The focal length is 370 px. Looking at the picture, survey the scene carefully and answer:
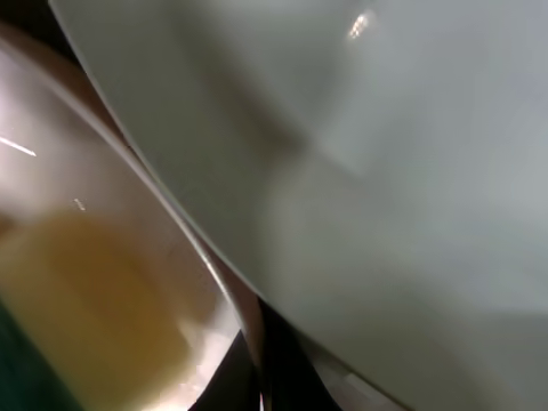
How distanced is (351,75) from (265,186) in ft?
0.088

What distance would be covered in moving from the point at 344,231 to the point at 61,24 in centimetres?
7.4

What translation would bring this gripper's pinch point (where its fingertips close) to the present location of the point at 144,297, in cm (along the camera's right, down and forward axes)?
(-3.3, -0.9, 0.5)

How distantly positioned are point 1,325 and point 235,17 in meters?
0.100

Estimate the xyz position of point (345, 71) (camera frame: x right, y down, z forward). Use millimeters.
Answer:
(12, -22, 61)

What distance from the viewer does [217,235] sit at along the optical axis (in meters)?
0.080

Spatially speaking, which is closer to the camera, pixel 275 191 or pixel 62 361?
pixel 275 191

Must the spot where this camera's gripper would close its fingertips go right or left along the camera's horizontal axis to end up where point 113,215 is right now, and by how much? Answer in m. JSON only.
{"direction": "left", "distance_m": 0.039}

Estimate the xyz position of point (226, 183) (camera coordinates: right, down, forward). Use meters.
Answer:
(-0.010, -0.005, 0.077)

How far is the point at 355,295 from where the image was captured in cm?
7.5

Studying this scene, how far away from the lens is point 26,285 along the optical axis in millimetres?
97

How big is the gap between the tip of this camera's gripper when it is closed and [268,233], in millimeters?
34

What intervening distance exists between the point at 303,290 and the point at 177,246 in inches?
1.30

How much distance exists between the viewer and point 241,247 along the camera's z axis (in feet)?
0.259

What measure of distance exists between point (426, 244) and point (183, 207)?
50mm

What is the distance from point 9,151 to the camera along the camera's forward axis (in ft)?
0.321

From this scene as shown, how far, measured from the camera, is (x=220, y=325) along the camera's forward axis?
96mm

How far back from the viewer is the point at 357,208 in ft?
0.233

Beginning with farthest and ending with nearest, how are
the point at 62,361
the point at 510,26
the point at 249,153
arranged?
1. the point at 62,361
2. the point at 249,153
3. the point at 510,26

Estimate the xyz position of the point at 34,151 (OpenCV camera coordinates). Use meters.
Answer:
(-0.062, -0.014, 0.095)

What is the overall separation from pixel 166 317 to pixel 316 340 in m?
0.046

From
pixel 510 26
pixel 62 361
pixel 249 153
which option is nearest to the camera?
pixel 510 26

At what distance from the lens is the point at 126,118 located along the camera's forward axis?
0.078 metres

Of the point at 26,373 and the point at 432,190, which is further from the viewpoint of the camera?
the point at 26,373

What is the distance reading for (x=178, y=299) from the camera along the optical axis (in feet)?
0.319
